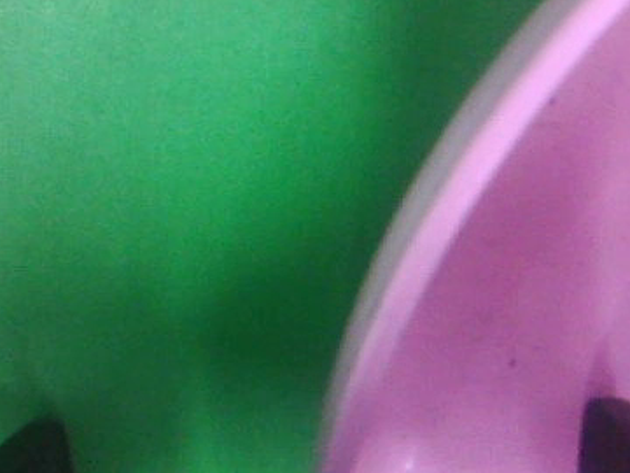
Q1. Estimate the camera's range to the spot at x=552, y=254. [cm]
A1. 11.3

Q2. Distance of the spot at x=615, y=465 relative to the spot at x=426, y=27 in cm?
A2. 5.9

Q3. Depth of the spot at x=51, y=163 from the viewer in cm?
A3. 10.8

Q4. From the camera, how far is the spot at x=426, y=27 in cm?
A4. 10.8

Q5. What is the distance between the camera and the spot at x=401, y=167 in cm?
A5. 11.4

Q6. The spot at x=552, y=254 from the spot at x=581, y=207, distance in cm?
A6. 0.7

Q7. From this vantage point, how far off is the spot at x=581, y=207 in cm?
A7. 11.1

